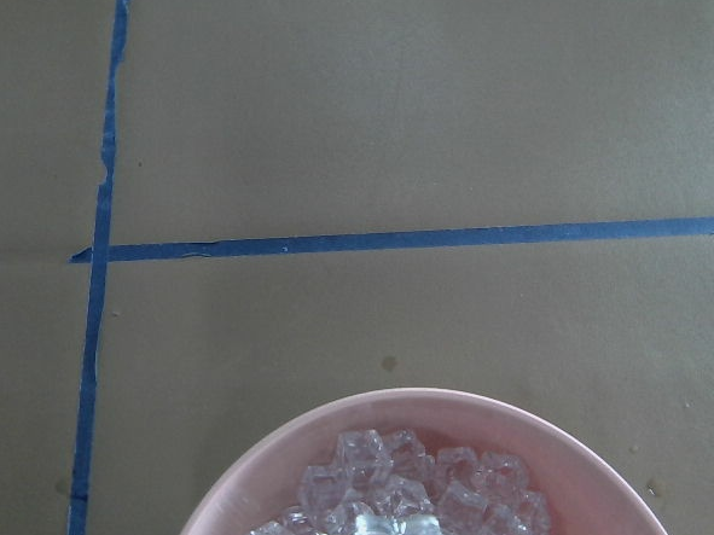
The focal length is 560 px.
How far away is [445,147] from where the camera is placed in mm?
346

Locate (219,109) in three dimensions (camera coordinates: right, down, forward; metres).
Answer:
(-0.089, -0.102, 0.359)

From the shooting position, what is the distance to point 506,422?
0.724ft

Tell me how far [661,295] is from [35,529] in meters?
0.373

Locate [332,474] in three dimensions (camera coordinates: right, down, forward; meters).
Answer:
(-0.011, 0.096, 0.259)

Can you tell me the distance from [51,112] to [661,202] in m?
0.387

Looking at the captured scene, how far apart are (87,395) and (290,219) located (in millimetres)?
156

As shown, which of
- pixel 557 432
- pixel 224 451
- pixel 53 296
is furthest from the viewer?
pixel 53 296

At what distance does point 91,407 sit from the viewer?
0.318 m

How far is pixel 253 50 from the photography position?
1.210 ft

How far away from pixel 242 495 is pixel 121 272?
0.170 meters

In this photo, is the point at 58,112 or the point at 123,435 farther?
the point at 58,112

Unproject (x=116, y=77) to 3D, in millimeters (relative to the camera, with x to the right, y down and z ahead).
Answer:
(-159, -126, 368)

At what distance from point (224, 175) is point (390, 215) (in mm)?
107

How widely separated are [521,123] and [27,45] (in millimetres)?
335

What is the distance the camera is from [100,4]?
383 millimetres

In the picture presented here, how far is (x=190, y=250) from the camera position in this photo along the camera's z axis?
33.7 cm

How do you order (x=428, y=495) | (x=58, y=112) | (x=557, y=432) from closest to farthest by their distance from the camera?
(x=557, y=432)
(x=428, y=495)
(x=58, y=112)

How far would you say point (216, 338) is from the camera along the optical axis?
0.324 metres

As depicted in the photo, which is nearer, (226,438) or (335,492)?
(335,492)

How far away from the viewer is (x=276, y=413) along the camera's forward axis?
313 millimetres

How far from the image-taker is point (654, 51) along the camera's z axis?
356 millimetres

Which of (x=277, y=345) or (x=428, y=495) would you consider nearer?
(x=428, y=495)
